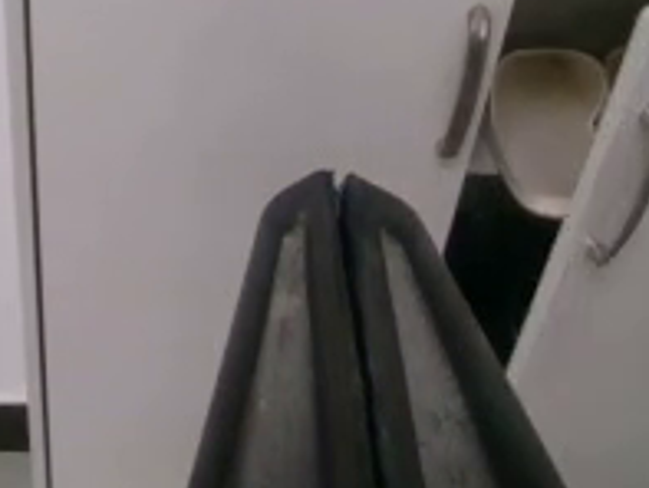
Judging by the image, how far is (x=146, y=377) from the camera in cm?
56.7

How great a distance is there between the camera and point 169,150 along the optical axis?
0.472 m

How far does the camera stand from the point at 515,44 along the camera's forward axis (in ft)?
2.068

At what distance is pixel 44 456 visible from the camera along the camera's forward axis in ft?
1.954

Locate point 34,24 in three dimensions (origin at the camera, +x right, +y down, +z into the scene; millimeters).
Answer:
(-116, -87, 419)

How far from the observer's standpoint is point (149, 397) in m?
0.578

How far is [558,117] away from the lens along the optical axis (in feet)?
1.967

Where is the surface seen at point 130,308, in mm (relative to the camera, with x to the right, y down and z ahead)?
(-98, 32, 531)

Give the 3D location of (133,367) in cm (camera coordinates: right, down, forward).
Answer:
(-10.2, 6.5, 55.9)

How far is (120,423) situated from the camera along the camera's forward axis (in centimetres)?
58.9

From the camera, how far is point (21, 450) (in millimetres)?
928

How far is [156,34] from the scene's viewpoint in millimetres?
432

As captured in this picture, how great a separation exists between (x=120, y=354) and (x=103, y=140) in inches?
5.38
